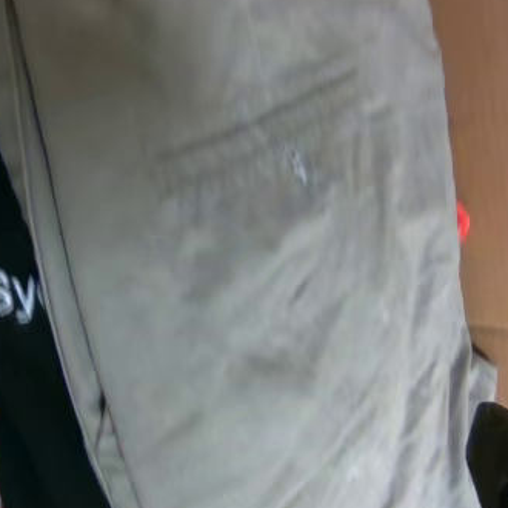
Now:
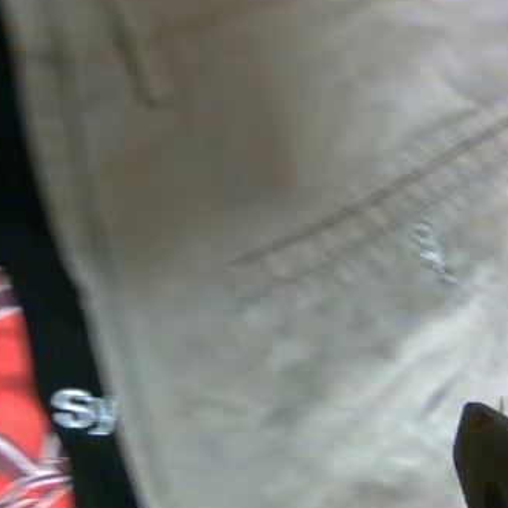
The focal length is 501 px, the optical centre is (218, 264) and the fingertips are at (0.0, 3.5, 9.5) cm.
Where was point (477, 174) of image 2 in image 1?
[327, 113]
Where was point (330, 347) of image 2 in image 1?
[229, 238]
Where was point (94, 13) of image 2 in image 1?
out of view
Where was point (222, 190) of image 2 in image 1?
[144, 90]
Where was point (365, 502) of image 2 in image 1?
[255, 371]
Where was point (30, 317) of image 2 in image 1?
out of view
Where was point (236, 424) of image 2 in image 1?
[159, 300]
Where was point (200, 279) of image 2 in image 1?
[130, 169]
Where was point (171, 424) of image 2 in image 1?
[102, 300]
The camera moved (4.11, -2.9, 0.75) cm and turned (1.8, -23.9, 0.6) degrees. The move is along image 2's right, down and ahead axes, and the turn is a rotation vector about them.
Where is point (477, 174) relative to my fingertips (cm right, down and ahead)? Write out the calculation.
Same point in image 1: (327, 113)
Lens distortion: small
Corrected for the turn = (327, 113) rotated by (-1.8, 23.9, -0.6) degrees = (580, 98)
Parallax in x = 580 − 477 = 103 px
Pixels from centre = 580 − 218 = 362 px
Depth = (focal length × move right − pixels from centre × move ahead) / parallax = (501 × 4.11 − 362 × 0.75) / 103 = (2059.11 − 271.5) / 103 = 1787.61 / 103 = 17.4 cm
Right of the camera = (x − centre x) × depth / focal length = (477 − 218) × 17.4 / 501 = 9.0 cm
Down from the camera = (y − centre y) × depth / focal length = (174 − 264) × 17.4 / 501 = -3.1 cm
From the fingertips = (right, down, depth) − fingertips = (9.0, -3.1, 17.4) − (0.0, 3.5, 9.5) = (9.0, -6.6, 7.9) cm
Would the fingertips close on that exact spot? no
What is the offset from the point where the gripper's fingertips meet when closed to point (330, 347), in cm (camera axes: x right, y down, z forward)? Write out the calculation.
Same point in image 1: (229, 238)
Lens distortion: small
Corrected for the turn = (229, 238) rotated by (-1.8, 23.9, -0.6) degrees = (453, 251)
Parallax in x = 453 − 330 = 123 px
Pixels from centre = 453 − 218 = 235 px
Depth = (focal length × move right − pixels from centre × move ahead) / parallax = (501 × 4.11 − 235 × 0.75) / 123 = (2059.11 − 176.25) / 123 = 1882.86 / 123 = 15.3 cm
Right of the camera = (x − centre x) × depth / focal length = (330 − 218) × 15.3 / 501 = 3.4 cm
Down from the camera = (y − centre y) × depth / focal length = (347 − 264) × 15.3 / 501 = 2.5 cm
From the fingertips = (right, down, depth) − fingertips = (3.4, 2.5, 15.3) − (0.0, 3.5, 9.5) = (3.4, -1.0, 5.8) cm
Would the fingertips close on that exact spot? no
